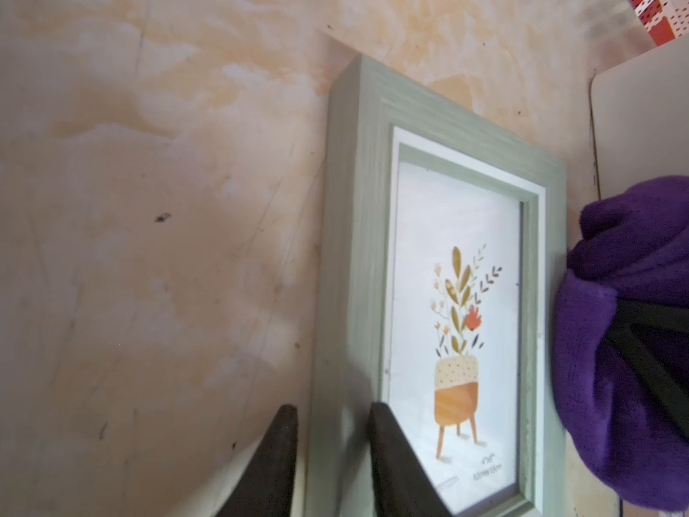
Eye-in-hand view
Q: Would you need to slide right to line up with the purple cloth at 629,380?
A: Yes.
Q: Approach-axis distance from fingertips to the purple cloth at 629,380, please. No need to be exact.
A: 4 cm.
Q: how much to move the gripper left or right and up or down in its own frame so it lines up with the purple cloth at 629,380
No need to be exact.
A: Right 15 cm and down 3 cm.
